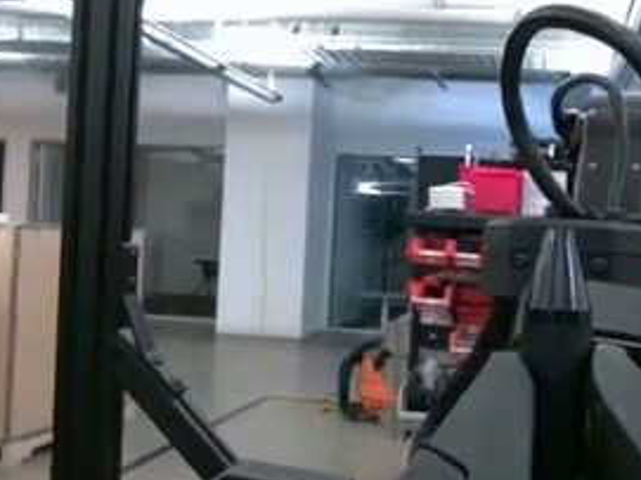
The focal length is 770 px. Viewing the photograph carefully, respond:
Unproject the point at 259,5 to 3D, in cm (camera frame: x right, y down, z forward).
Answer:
(-33.9, -139.3, 473.4)

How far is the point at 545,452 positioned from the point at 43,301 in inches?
157.37

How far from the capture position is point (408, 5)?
4.53 m

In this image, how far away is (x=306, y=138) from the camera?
523.5cm

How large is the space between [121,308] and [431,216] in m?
1.74

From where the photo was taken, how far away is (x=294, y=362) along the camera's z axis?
5.01 m

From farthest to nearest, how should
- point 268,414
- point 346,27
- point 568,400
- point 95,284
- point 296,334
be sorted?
point 296,334 > point 346,27 > point 268,414 > point 95,284 > point 568,400

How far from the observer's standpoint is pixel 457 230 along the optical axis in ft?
7.29

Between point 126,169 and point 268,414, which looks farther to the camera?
point 268,414

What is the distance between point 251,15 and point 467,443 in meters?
4.89

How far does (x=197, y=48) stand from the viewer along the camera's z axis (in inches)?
205.46

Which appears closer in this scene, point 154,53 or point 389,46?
point 389,46

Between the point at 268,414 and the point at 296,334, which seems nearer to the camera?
the point at 268,414

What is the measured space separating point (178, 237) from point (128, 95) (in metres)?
4.96

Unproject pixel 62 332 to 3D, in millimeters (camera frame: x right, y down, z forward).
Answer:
(-167, 62, 553)

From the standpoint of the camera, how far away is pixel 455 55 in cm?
484.9

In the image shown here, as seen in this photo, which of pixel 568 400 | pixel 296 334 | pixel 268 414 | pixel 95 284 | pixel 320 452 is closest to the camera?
pixel 568 400

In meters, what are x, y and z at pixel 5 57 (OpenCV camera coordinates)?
(-1.870, -1.110, 5.154)

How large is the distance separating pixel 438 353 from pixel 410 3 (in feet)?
9.48

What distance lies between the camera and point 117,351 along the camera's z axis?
544mm

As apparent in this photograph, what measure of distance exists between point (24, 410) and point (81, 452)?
138.86 inches

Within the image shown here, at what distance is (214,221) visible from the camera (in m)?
5.40

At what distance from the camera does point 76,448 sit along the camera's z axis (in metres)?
0.55
